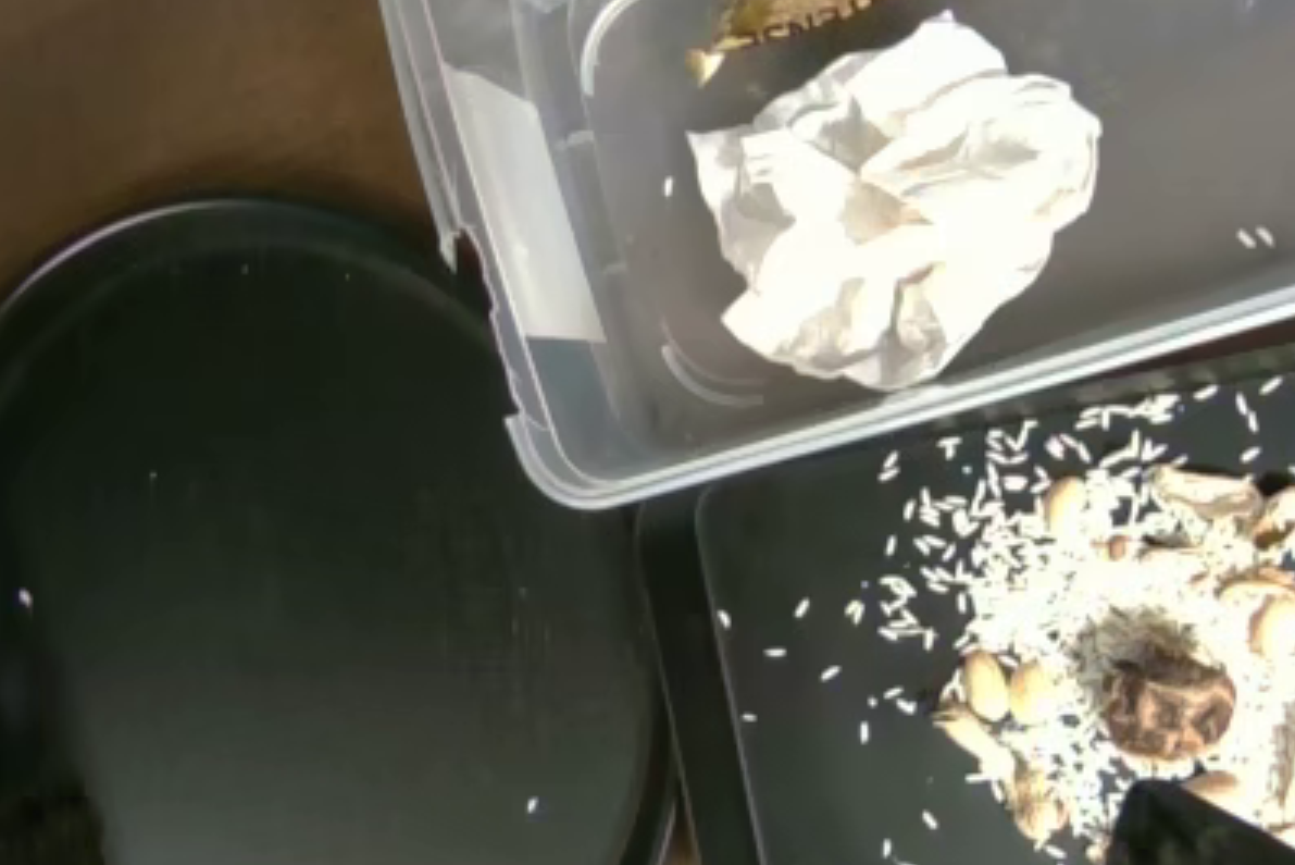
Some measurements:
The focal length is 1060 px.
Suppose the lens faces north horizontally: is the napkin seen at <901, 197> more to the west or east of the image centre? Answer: East.
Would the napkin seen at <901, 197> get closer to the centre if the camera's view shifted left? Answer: No.
